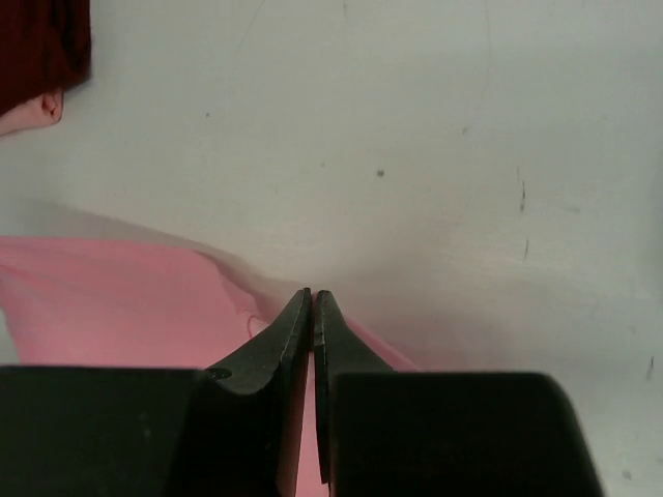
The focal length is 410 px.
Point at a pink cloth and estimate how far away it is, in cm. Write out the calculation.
Location: (42, 111)
Endpoints: (28, 101), (34, 128)
Size in pixels = √((34 − 28)² + (128 − 101)²) = 28 px
Actual size ≈ 3.7 cm
Distance from the camera = focal length × actual size / size in pixels = 410 × 3.7 / 28 = 54.2 cm
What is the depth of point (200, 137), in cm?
42.8
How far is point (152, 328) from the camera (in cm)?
40.3
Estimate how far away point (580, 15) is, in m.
0.282
